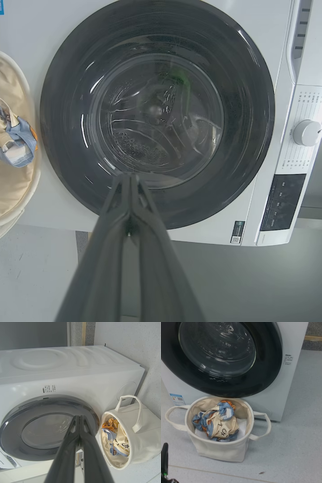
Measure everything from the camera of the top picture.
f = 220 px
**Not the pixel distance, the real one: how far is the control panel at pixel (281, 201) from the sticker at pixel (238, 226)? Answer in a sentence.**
A string stretched from the control panel at pixel (281, 201) to the sticker at pixel (238, 226) would measure 11.5 centimetres.

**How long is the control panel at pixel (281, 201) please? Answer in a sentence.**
The overall length of the control panel at pixel (281, 201) works out to 33.7 centimetres.

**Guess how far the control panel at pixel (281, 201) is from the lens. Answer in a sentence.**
The camera depth at the control panel at pixel (281, 201) is 50.0 centimetres.

